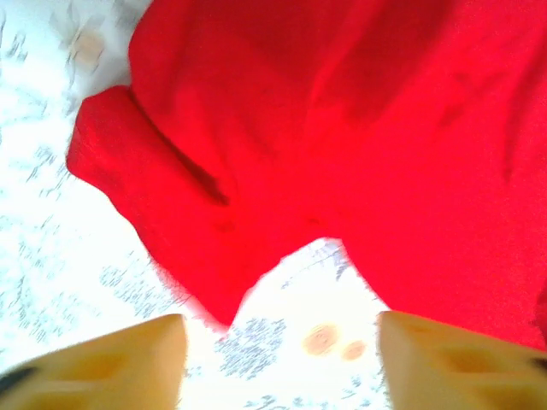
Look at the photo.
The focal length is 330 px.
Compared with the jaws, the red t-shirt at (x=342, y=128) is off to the right.
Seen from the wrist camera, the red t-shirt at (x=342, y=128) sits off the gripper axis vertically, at 1 inch up.
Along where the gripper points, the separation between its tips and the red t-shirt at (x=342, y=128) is 5 inches.
